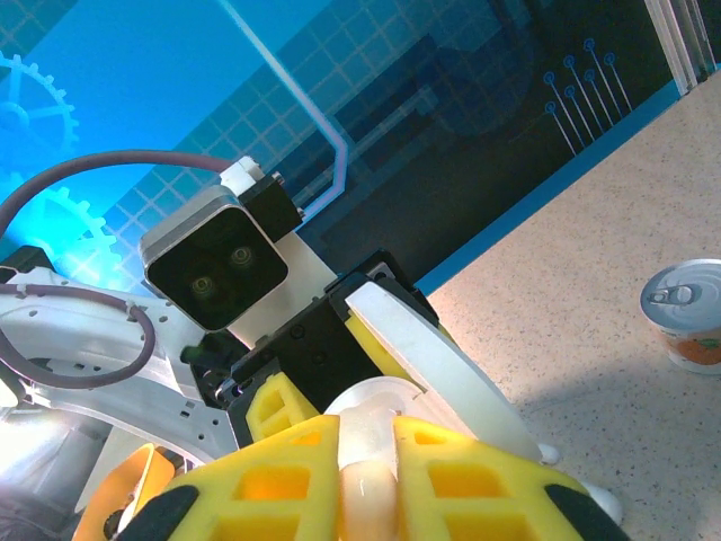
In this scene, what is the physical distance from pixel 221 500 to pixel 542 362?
0.466 m

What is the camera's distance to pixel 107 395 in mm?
386

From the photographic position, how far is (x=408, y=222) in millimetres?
726

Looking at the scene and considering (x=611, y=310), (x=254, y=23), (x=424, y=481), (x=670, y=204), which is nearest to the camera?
(x=424, y=481)

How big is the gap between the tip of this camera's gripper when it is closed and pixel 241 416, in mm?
81

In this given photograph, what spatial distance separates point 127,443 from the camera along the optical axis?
98.1cm

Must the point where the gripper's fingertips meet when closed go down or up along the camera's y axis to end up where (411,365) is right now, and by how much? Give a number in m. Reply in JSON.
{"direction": "up", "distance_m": 0.018}

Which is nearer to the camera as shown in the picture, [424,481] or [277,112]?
[424,481]

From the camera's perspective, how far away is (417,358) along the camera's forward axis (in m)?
0.081

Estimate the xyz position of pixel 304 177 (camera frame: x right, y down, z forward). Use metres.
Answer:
(-0.087, -0.148, 0.669)

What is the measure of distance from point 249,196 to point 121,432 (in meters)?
1.117

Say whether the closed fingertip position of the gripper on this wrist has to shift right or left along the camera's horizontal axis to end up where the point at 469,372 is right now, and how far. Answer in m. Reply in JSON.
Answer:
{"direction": "right", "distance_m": 0.018}

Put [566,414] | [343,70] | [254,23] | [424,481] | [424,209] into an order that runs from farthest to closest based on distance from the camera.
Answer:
[424,209]
[343,70]
[254,23]
[566,414]
[424,481]

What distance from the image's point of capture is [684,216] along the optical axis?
0.483 metres

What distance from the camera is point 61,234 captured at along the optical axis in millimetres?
648

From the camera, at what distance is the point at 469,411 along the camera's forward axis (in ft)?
0.253

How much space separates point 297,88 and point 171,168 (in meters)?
0.215

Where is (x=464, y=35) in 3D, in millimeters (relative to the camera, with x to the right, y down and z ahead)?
(147, -343, 626)

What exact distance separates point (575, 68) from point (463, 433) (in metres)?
0.752

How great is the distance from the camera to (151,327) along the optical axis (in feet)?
1.003

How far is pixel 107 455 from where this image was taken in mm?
1007

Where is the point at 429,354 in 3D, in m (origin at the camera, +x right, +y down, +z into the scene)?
(0.012, 0.015, 0.082)

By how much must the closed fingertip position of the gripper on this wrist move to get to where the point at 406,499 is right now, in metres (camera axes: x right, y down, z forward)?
(0.005, -0.003, -0.031)

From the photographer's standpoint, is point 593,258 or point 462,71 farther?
point 462,71

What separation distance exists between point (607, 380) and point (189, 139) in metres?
0.594

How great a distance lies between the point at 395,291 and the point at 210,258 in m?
0.070

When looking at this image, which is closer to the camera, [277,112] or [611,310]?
[611,310]
